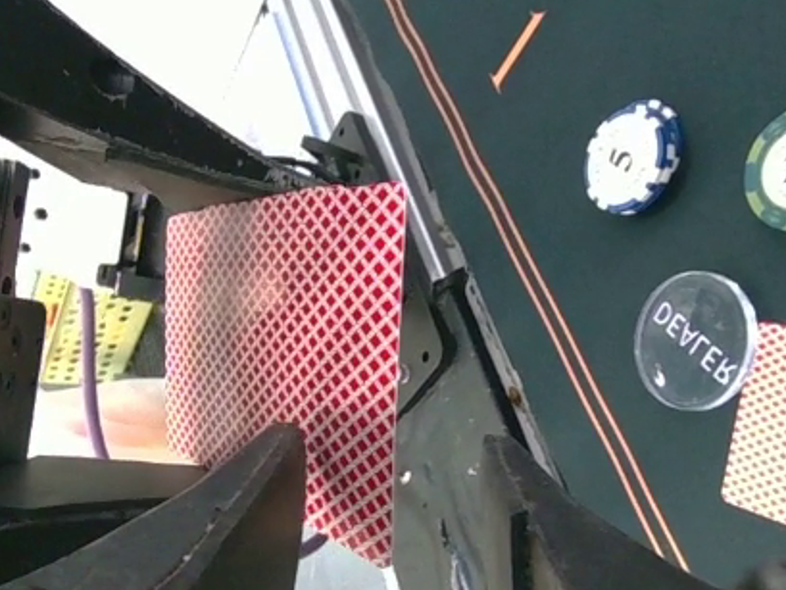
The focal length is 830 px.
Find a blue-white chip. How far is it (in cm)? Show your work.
Position in the image: (631, 162)
Edges: (633, 104), (633, 214)
Span in the image = 214 − 104 = 110 px
Real span ≈ 4.2 cm
Distance from the camera = focal length × real span ÷ span in the image = 830 × 4.2 ÷ 110 = 31.7 cm
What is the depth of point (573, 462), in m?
0.346
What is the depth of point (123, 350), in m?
0.854
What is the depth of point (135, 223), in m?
0.392
